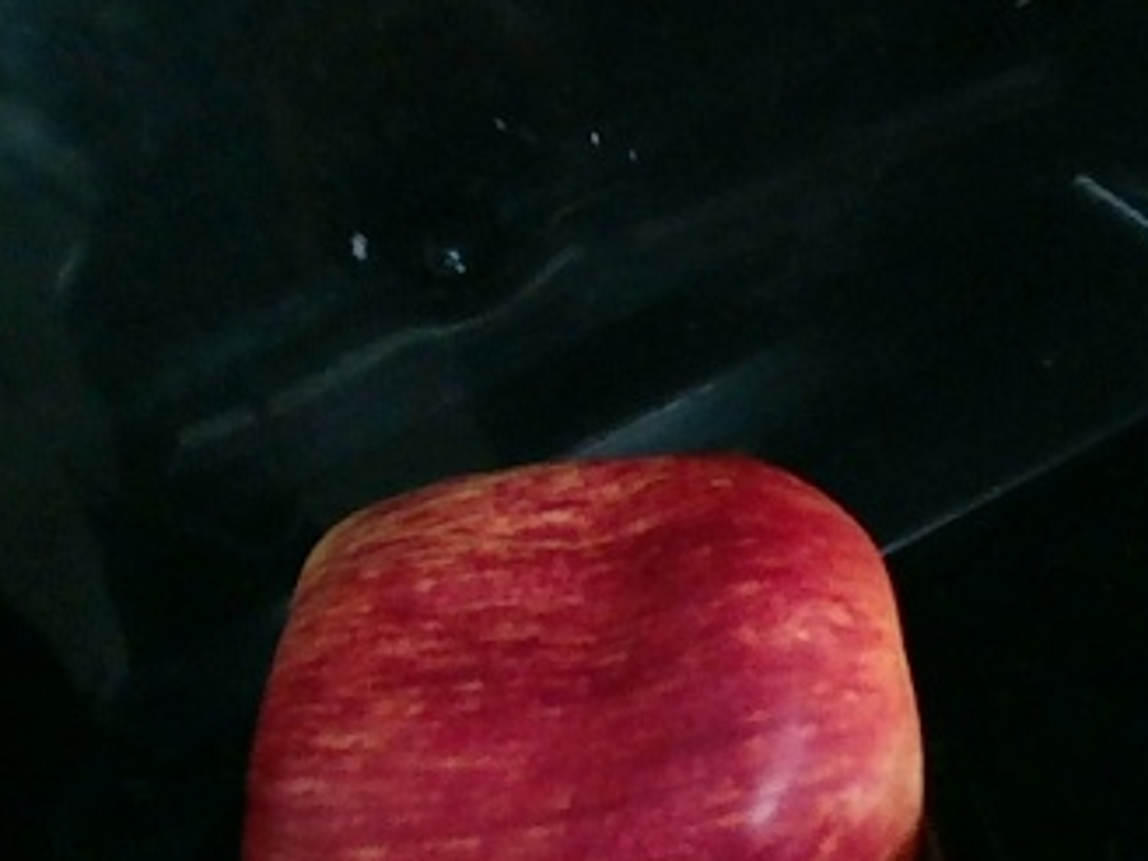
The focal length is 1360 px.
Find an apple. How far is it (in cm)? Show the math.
Pixel: (589, 782)
Endpoints: (250, 785), (922, 785)
Apparent size = 922 - 250 = 672 px
Real size ≈ 6.3 cm
Depth = focal length · real size / apparent size = 1360 · 6.3 / 672 = 12.8 cm
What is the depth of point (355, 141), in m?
0.221
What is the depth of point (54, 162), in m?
0.207
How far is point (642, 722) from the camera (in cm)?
12.2
